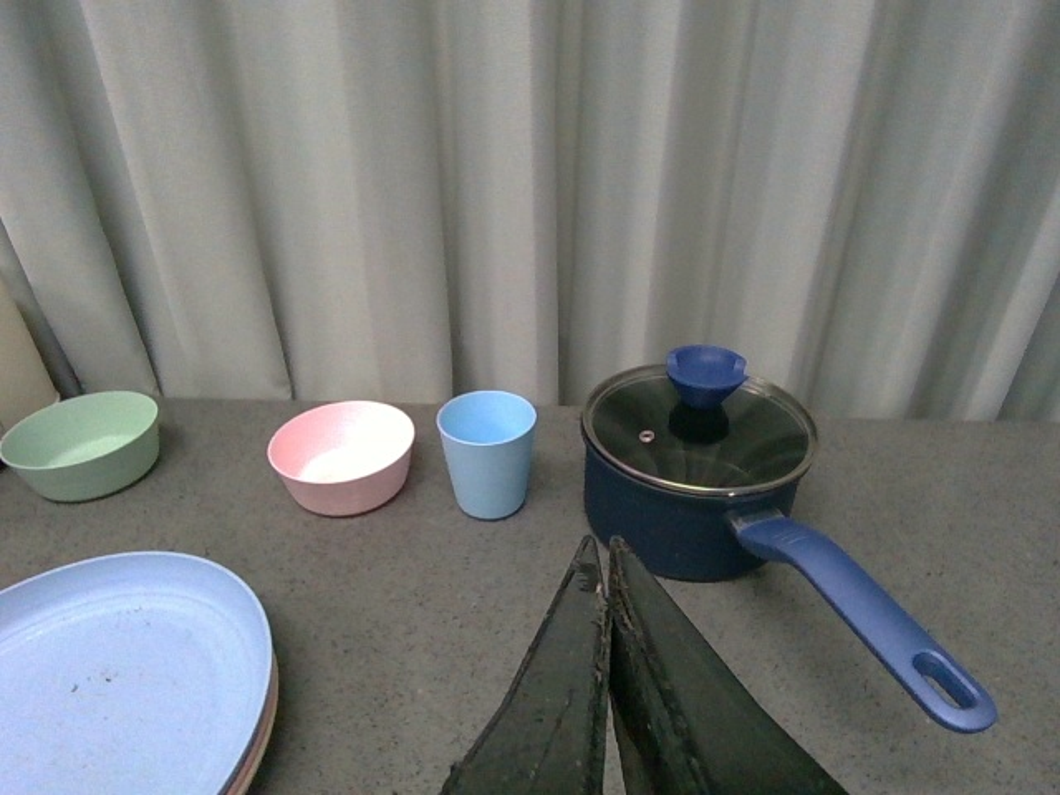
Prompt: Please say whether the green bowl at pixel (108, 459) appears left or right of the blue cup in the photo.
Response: Left.

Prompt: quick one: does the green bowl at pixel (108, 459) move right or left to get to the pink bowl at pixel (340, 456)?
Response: Right.

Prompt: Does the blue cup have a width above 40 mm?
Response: Yes.

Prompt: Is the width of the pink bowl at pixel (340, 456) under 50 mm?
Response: No.

